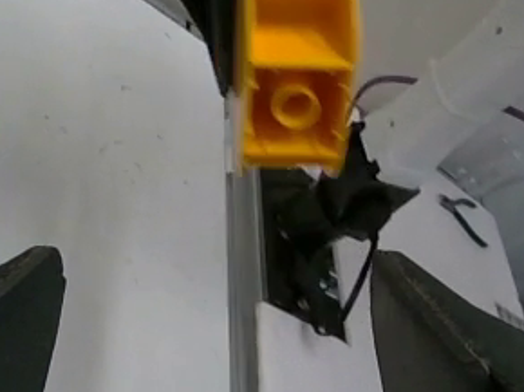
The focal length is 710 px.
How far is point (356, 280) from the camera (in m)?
0.79
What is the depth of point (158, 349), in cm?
53.5
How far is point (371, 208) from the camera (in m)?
0.64
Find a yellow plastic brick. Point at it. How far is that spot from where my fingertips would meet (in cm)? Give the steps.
Where the fingertips would meet: at (212, 263), depth ≈ 14.9 cm
Yellow plastic brick: at (297, 24), depth ≈ 21.1 cm
Ahead = object depth - fingertip depth = 21.1 - 14.9 = 6.2 cm
Right of the fingertips ≈ 2.3 cm
Down from the fingertips ≈ -6.4 cm
Straight-line distance = √(ahead² + right² + down²) = √(6.2² + 2.3² + (-6.4)²) = 9.2 cm
